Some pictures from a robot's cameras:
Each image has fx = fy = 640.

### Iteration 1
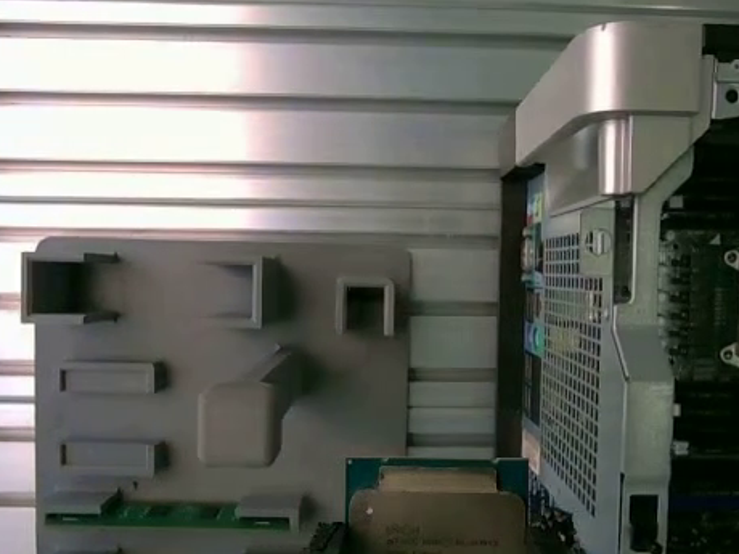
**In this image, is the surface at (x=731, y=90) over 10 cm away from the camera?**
Yep


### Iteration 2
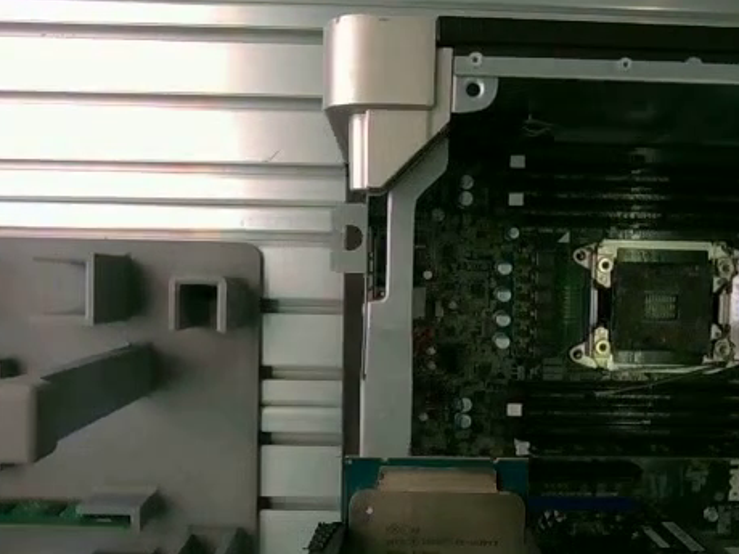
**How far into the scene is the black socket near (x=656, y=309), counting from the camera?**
The depth is 35.5 cm.

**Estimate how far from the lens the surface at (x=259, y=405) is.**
Approximately 37.8 cm.

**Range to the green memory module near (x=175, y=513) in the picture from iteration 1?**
Close to 36.1 cm.

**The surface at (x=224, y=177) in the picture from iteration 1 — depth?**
38.0 cm.

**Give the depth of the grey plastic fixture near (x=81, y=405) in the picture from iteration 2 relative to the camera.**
The camera is 28.4 cm from the grey plastic fixture near (x=81, y=405) in the picture from iteration 2.

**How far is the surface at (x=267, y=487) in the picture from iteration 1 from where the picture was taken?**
I'd say 37.5 cm.

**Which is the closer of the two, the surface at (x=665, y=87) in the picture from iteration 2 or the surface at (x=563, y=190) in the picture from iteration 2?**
It looks like the surface at (x=665, y=87) in the picture from iteration 2 is nearer.

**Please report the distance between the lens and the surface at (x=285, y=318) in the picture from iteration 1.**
Its depth is about 37.4 cm.

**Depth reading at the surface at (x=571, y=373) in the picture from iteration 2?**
35.8 cm, roughly.

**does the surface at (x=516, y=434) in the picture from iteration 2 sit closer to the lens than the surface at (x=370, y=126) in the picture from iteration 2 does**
Nope

